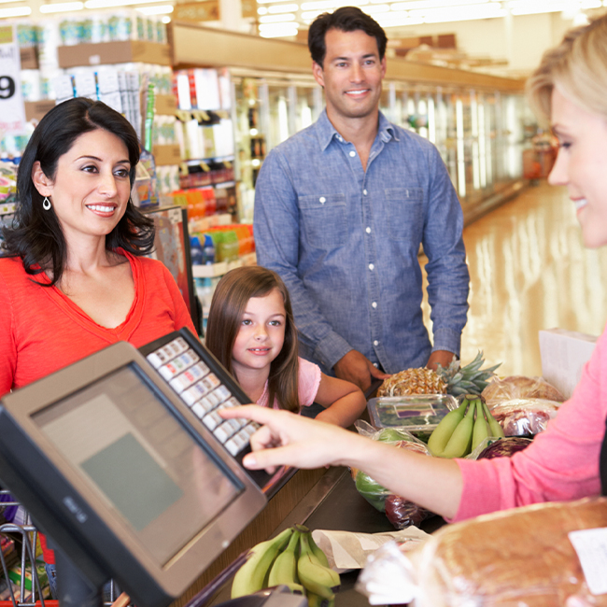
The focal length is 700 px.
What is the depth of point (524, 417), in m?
1.710
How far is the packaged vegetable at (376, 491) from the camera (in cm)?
140.2
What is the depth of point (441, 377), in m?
2.170
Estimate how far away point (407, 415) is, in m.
1.918
